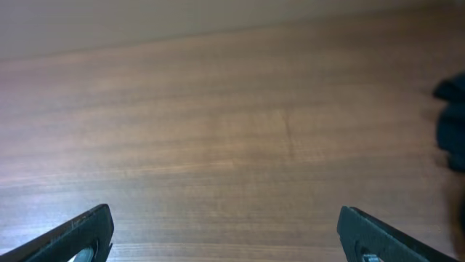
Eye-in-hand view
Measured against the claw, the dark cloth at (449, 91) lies right.
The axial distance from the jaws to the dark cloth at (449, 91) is 10.1in.
